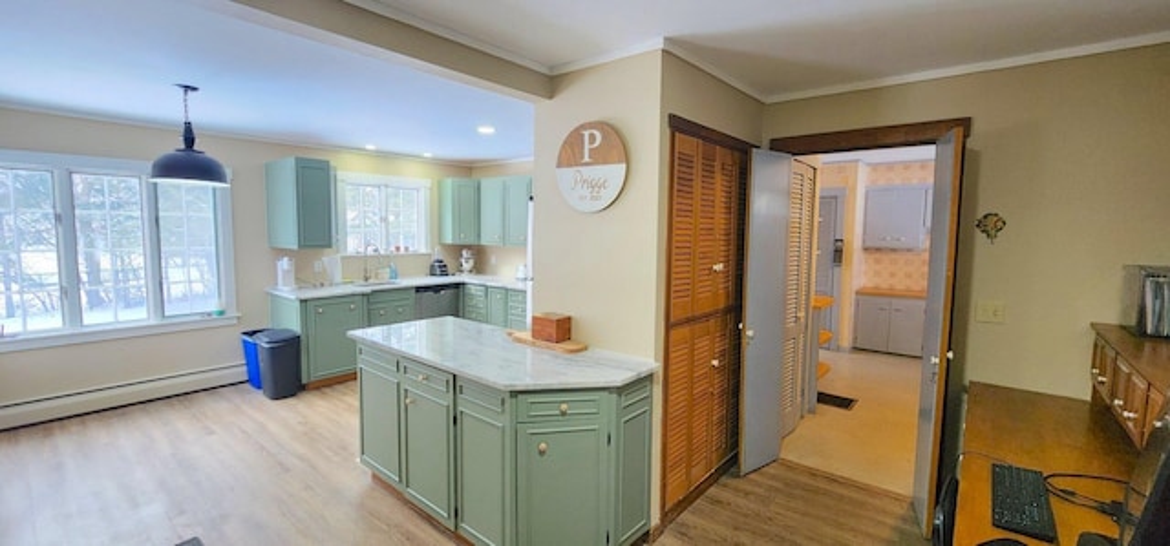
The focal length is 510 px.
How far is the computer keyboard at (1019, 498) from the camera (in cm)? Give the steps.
Edges: (1025, 467), (1025, 536)
Actual span ~ 20.3 cm
Apparent span = 536 - 467 = 69 px
Distance from the camera = focal length * actual span / apparent span = 510 * 20.3 / 69 = 150.0 cm
